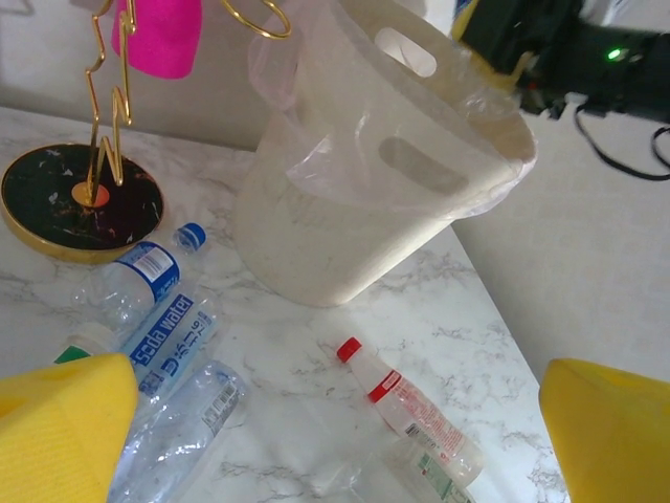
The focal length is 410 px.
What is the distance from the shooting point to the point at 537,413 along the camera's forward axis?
648 millimetres

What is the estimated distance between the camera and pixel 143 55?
0.407 metres

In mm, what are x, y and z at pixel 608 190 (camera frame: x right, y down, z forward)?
(459, -99, 677)

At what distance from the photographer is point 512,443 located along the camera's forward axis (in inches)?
22.81

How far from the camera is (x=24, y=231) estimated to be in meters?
0.386

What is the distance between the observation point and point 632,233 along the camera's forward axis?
647 mm

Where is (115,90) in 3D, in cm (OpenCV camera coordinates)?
(-17.5, -12.8, 32.6)

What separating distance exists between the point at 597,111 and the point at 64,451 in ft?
1.242

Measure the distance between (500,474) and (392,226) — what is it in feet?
1.257

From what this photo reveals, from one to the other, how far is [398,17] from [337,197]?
26.7cm

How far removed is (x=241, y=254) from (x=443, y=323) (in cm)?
34.3

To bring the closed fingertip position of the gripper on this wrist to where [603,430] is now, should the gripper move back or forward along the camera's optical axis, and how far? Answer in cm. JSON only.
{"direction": "back", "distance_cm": 2.1}

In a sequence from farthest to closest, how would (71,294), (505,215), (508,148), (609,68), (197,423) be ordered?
(505,215) → (508,148) → (71,294) → (197,423) → (609,68)

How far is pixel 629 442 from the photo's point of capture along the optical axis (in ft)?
0.222

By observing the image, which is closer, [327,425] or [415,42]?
[327,425]

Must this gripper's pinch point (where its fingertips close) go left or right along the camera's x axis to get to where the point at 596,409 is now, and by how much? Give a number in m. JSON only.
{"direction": "right", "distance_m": 0.048}

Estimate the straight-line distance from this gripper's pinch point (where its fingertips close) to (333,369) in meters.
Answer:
0.419

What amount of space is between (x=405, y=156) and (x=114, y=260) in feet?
0.932

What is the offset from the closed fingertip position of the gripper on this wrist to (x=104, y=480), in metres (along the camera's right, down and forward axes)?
(-0.049, 0.018, -0.011)

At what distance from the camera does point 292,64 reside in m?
0.353

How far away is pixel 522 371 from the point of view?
0.694 metres

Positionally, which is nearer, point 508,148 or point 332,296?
point 508,148

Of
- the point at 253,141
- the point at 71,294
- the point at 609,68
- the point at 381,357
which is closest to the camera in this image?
the point at 609,68

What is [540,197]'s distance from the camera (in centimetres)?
76.8

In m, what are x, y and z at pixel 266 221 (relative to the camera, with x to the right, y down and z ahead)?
(-0.076, -0.032, 0.462)

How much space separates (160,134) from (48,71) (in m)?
0.147

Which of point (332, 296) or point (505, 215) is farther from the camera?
point (505, 215)
